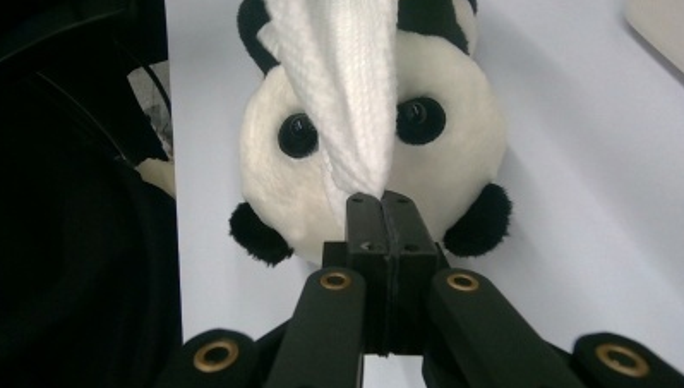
[INFO] depth reading for point x=407, y=263: 0.077 metres
[INFO] distance from point x=396, y=222 to the twisted wipe @ x=345, y=71: 0.078 metres
[INFO] distance between point x=427, y=23 and point x=352, y=158: 0.093 metres
[INFO] Euclidean point x=407, y=263–point x=148, y=201: 0.379 metres
[INFO] point x=568, y=9 depth: 0.299 metres
